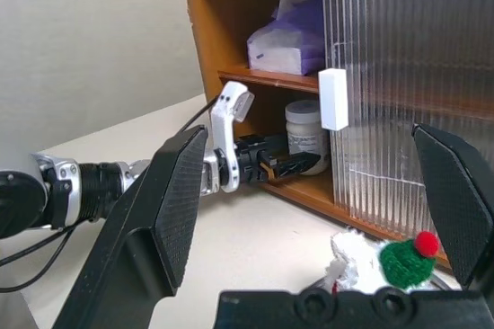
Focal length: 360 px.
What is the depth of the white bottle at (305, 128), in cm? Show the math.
True span ≈ 9.5 cm
Endpoints: (302, 101), (312, 175)
Span in pixels = √((312 − 302)² + (175 − 101)²) = 75 px
Distance from the camera = focal length × true span / span in pixels = 360 × 9.5 / 75 = 45.6 cm
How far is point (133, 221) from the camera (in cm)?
7.0
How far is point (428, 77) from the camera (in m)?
0.277
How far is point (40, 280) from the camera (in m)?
0.363
